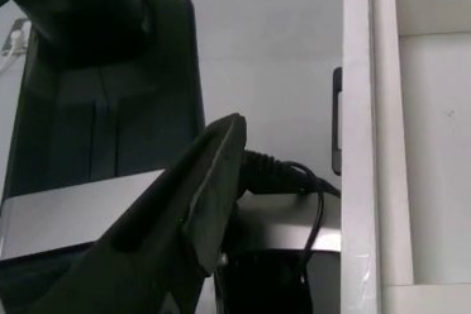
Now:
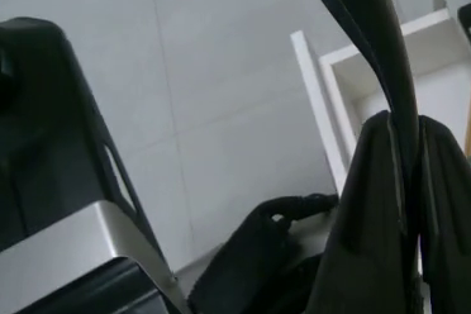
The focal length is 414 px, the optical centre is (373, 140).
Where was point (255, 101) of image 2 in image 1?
[261, 57]
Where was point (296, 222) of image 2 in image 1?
[252, 195]
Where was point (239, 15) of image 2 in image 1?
out of view
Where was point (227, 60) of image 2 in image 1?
[247, 6]
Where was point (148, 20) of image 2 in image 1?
out of view
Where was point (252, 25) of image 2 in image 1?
out of view
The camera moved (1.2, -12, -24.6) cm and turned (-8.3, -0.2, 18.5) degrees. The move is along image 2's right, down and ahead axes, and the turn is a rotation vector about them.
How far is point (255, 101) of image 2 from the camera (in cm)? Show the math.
Match in image 1: (261, 57)
Lens distortion: small
With the camera's turn undone = (261, 57) rotated by (8.3, 0.2, -18.5) degrees = (228, 35)
Parallax in y = 35 - 101 = -66 px
Pixels from centre = 35 - 140 = -105 px
Depth = (focal length × move down - pixels from centre × move ahead) / parallax = (414 × (-12) - (-105) × (-24.6)) / (-66) = (-4968 - 2583) / (-66) = -7551 / (-66) = 114.4 cm
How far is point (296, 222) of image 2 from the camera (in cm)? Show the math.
Match in image 1: (252, 195)
Lens distortion: small
With the camera's turn undone = (252, 195) rotated by (8.3, 0.2, -18.5) degrees = (269, 170)
Parallax in y = 170 - 222 = -52 px
Pixels from centre = 170 - 140 = 30 px
Depth = (focal length × move down - pixels from centre × move ahead) / parallax = (414 × (-12) - 30 × (-24.6)) / (-52) = (-4968 - (-738)) / (-52) = -4230 / (-52) = 81.3 cm
